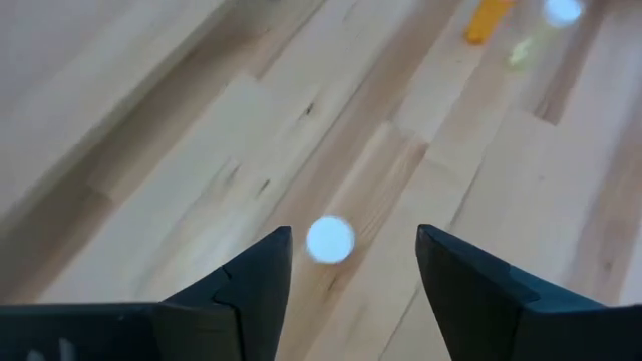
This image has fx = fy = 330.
Which way, right or left in the image, would the small orange medicine bottle seen at 485,30 be shoved if the white cap seen at 331,234 were pushed straight into it?
right
If you ran a tape measure from the lens to each object, which of the white cap seen at 331,234 or the small orange medicine bottle seen at 485,30 would give the smaller reading?
the white cap
In a vertically flipped version of this photo, is the small orange medicine bottle seen at 485,30 on the left or right?
right
Compared with the white cap seen at 331,234, does the small orange medicine bottle seen at 485,30 need the focus ring turned more toward infinity?
yes
